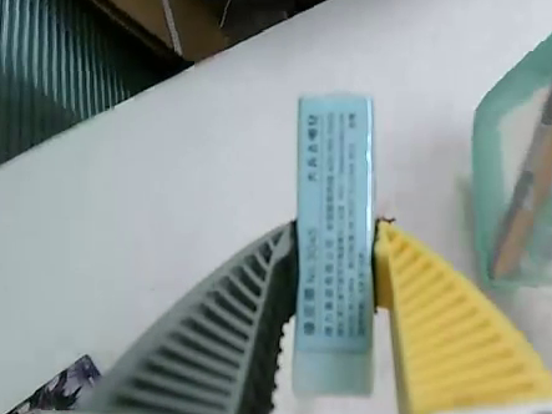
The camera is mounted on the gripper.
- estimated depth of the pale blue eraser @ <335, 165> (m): 0.13
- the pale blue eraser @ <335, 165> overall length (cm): 7
